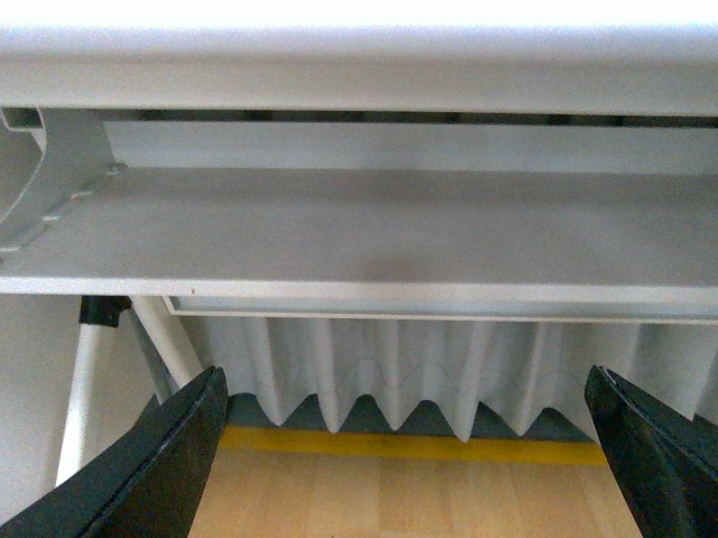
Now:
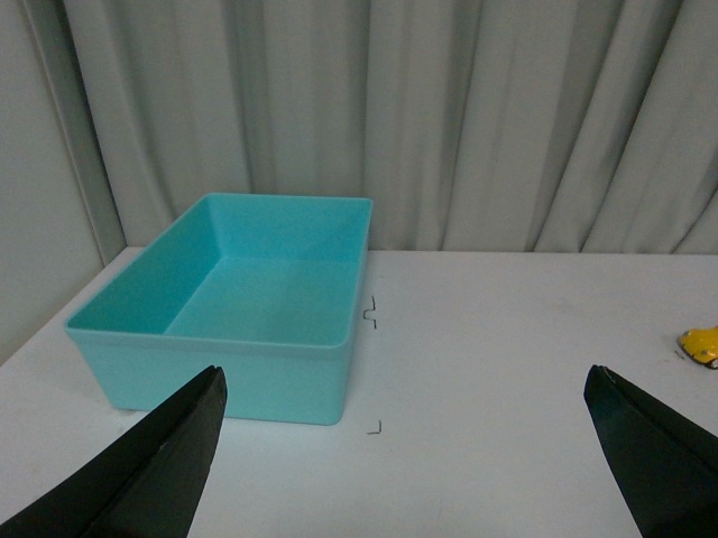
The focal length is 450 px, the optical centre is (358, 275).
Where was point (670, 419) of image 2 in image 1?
on the gripper
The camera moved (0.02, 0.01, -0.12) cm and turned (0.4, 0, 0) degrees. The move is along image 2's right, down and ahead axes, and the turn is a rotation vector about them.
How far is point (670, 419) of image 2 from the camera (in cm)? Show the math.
In image 1: it moves with the camera, so can't triangulate
Estimated depth ≈ 8.0 cm
